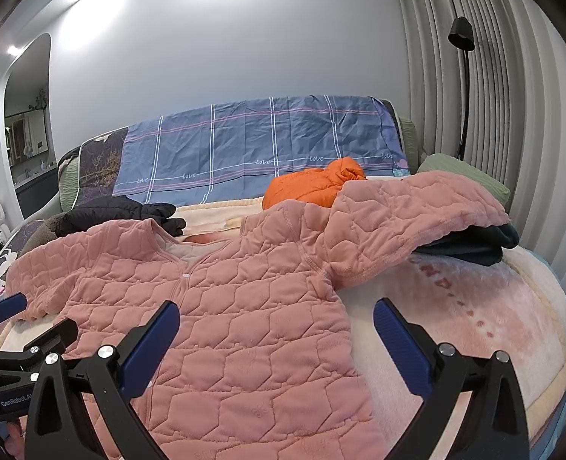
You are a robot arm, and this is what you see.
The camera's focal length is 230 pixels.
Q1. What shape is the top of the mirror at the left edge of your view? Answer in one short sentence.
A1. The top of the mirror is curved like an arch.

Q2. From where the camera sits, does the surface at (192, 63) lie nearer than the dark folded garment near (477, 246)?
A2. nope

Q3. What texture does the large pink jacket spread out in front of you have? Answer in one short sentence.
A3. It has a quilted, puffy texture with stitched lines.

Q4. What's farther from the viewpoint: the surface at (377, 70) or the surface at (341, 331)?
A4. surface at (377, 70)

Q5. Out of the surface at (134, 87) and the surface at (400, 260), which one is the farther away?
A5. surface at (134, 87)

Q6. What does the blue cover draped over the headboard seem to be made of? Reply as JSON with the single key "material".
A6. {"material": "fabric"}

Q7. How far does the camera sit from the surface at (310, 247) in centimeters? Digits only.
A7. 32

